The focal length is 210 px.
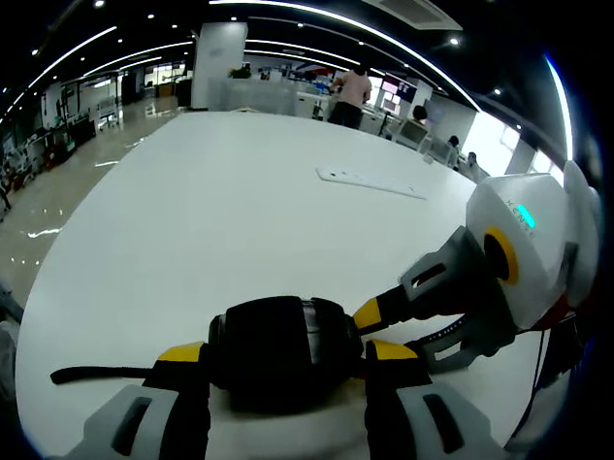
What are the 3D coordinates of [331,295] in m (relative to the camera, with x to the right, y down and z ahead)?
(0.024, 0.064, 0.196)

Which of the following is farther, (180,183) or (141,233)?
(180,183)

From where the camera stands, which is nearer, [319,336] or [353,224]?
[319,336]

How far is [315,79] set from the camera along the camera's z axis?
4759 millimetres

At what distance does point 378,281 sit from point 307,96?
3.165 meters

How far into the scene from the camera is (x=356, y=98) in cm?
235.5

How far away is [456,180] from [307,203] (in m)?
1.032

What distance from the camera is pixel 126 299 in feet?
0.425

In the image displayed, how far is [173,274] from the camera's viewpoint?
16.7cm

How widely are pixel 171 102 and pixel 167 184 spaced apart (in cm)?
587.8

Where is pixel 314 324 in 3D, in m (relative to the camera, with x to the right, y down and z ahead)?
(0.004, 0.039, 0.078)

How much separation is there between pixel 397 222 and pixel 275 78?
19.197 feet

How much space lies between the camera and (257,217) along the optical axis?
0.256 metres

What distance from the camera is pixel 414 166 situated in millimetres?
716

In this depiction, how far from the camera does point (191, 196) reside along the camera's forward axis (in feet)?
0.854

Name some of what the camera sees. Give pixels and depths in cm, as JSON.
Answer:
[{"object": "black tape measure", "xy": [284, 348], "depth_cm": 6.9}]

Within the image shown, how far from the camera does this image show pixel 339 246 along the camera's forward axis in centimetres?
25.4
